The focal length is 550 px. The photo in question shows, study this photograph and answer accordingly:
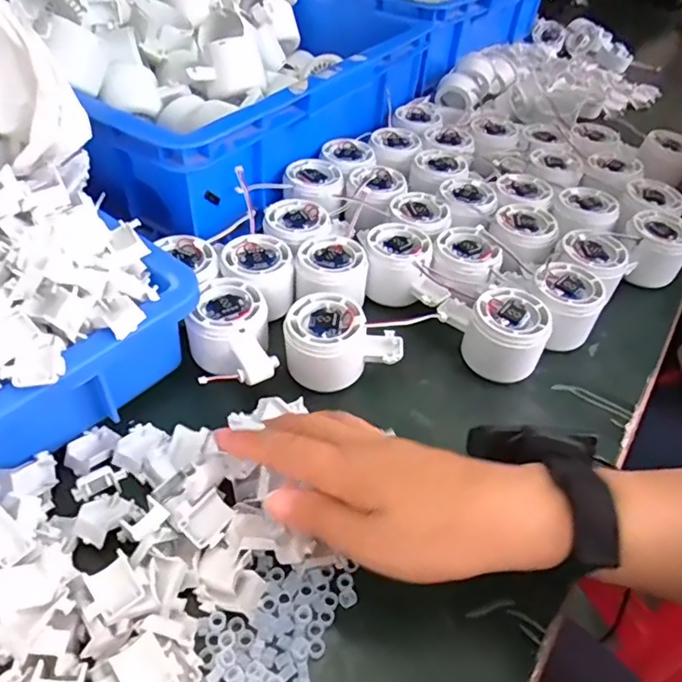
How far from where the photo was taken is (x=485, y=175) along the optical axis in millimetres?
613

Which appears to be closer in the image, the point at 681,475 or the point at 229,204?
the point at 681,475

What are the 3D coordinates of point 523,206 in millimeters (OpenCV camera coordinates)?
(172, -127, 519)

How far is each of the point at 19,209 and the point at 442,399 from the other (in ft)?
1.026

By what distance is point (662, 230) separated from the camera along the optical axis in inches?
20.05

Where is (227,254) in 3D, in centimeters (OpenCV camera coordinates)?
(-9.1, -6.9, 43.9)

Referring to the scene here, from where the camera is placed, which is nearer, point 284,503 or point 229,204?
point 284,503

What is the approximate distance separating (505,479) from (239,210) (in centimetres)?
33.3

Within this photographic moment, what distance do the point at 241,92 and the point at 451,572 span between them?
437 mm

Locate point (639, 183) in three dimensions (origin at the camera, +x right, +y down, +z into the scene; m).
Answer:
(0.305, -0.162, 0.563)

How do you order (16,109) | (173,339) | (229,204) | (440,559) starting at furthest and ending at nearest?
(229,204), (173,339), (16,109), (440,559)

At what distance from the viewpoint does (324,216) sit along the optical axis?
1.582 ft

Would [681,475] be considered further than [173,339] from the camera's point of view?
No

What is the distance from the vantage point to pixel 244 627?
28.7 centimetres

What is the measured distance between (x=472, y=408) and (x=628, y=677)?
244 mm

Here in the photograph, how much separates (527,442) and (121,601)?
8.79 inches

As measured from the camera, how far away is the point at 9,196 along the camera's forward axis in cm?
33.5

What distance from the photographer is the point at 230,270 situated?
42.6 cm

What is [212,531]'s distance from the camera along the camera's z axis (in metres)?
0.305

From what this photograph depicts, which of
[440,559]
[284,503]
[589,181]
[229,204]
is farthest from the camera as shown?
[589,181]

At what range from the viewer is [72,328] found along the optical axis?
31.2cm

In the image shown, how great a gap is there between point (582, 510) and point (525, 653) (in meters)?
0.094

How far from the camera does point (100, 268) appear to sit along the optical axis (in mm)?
340
